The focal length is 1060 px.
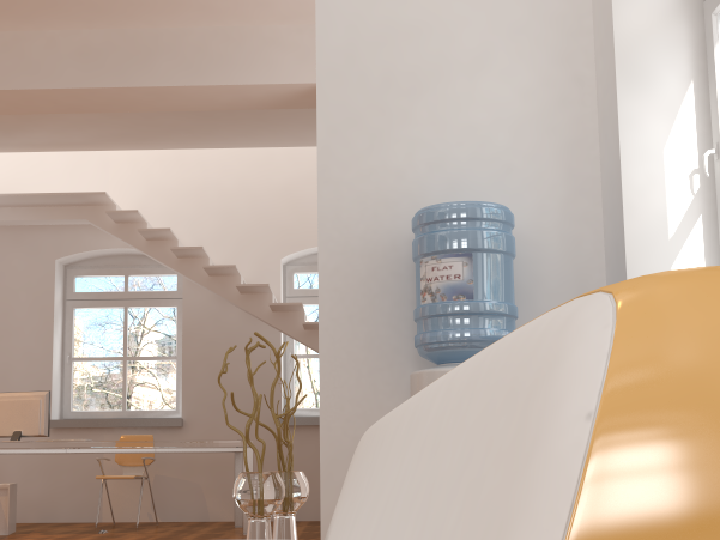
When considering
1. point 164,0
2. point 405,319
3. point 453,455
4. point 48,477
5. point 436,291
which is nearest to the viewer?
point 453,455

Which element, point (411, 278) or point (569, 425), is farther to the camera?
point (411, 278)

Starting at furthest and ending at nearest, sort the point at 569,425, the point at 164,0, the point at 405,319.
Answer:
1. the point at 164,0
2. the point at 405,319
3. the point at 569,425

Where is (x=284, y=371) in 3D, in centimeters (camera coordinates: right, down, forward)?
(-78, 104, 1084)

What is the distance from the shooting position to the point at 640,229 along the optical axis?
3903 mm

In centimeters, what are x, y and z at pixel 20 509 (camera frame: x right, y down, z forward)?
(-333, 235, 1023)

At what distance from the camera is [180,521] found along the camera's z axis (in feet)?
33.6

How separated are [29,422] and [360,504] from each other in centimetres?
784

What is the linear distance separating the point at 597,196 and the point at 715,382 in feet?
13.2

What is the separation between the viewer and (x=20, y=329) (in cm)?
1055

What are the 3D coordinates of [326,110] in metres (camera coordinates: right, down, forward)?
(-0.14, -0.64, 4.29)

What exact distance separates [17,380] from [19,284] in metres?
0.97

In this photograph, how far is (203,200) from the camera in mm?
10797

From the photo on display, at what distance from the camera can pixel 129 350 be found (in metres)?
12.6

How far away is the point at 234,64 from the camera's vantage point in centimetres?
690

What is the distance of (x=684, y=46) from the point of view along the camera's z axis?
403 centimetres

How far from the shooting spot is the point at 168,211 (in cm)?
1077

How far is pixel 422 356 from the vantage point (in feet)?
12.7

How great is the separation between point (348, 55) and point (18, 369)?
7248 millimetres

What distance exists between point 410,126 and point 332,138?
31 centimetres

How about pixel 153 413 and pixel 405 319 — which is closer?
pixel 405 319

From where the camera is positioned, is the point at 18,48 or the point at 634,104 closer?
the point at 634,104

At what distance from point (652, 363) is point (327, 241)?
3882 mm
